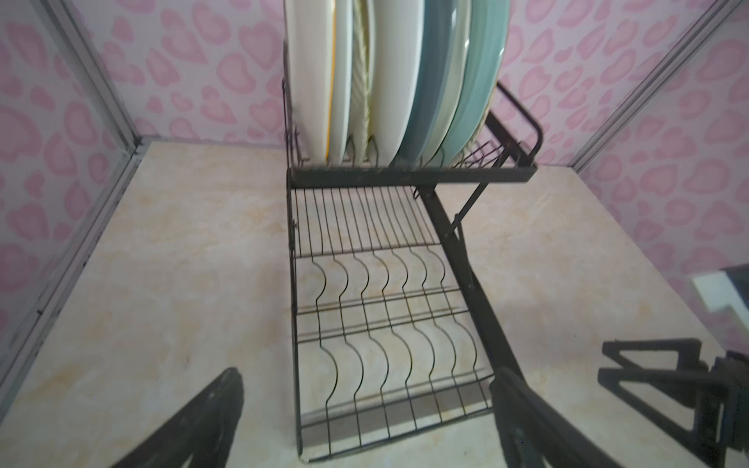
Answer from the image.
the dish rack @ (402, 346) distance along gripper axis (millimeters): 220
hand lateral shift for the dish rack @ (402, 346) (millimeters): 60 right
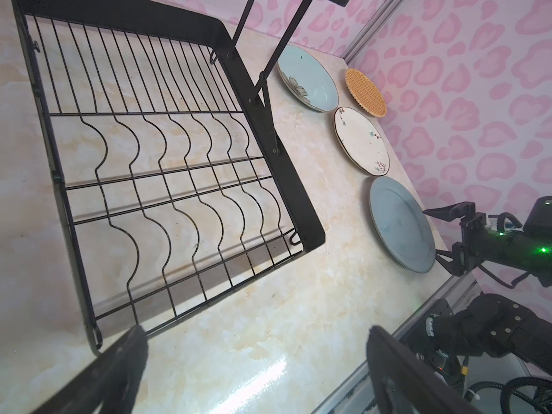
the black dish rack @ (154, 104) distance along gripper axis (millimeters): 321
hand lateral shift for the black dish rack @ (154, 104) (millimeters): 148 left
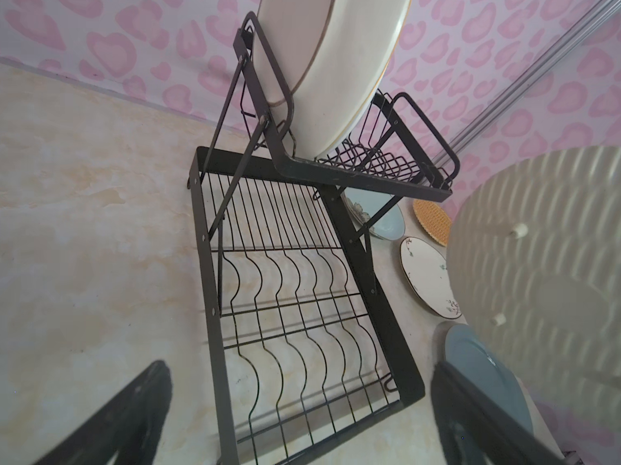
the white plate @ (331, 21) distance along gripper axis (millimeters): 154
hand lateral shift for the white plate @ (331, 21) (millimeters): 25 right
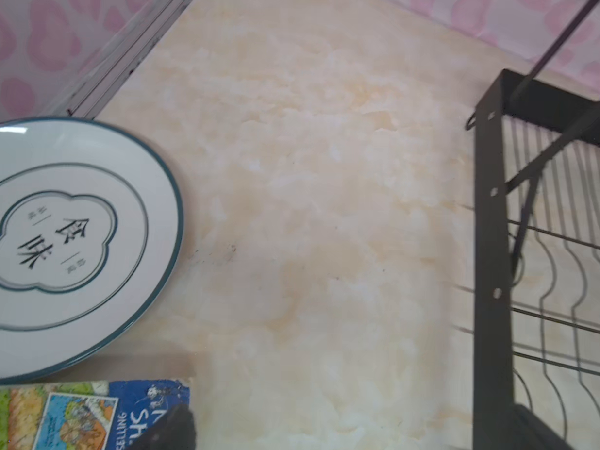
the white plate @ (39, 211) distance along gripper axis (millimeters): 188
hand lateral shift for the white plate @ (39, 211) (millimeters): 246 left
